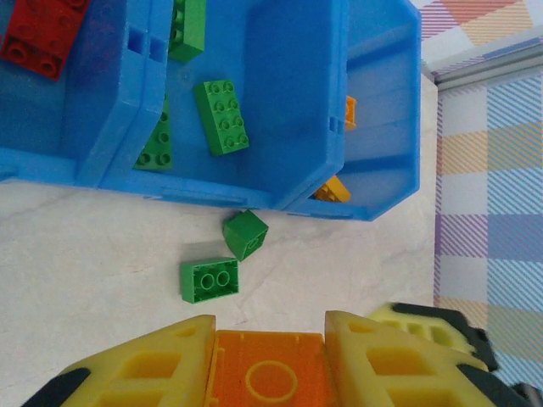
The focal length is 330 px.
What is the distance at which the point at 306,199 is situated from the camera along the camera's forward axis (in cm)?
31.9

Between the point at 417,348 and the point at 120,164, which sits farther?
the point at 120,164

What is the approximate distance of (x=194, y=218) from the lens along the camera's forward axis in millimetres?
300

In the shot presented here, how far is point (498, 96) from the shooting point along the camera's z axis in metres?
0.674

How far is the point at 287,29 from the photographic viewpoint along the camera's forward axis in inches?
11.66

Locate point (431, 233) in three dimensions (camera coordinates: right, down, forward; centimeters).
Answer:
(32.7, 5.7, 65.7)

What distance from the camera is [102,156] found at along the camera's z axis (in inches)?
6.82

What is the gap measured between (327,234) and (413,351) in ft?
1.191

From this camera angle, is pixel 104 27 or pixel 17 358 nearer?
pixel 104 27

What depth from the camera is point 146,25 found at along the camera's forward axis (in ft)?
0.520

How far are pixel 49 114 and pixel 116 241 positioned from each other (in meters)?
0.100

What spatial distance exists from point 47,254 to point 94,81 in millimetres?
123

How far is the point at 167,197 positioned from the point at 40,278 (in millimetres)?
99

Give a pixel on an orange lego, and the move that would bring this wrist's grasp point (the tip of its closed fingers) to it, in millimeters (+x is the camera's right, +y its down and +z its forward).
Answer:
(270, 373), offset (0, 4, -16)

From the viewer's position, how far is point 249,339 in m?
0.082

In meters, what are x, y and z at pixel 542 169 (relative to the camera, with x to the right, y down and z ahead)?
(0.510, -0.066, 0.609)

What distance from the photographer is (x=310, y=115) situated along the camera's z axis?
0.267 m

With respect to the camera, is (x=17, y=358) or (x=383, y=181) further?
(x=383, y=181)
